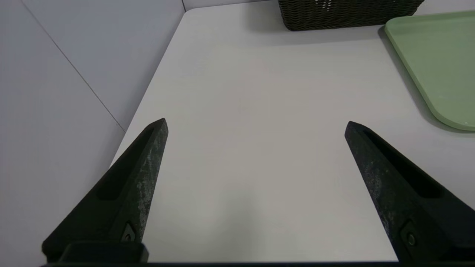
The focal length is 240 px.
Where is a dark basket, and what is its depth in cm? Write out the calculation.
Pixel: (344, 15)
Edges: (281, 15), (408, 15)
Span in pixels = 408 − 281 = 127 px
Actual span ≈ 23.0 cm
Depth = focal length × actual span ÷ span in pixels = 240 × 23.0 ÷ 127 = 43.5 cm
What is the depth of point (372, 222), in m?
0.231
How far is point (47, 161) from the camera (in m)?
0.253
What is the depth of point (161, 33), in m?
0.506
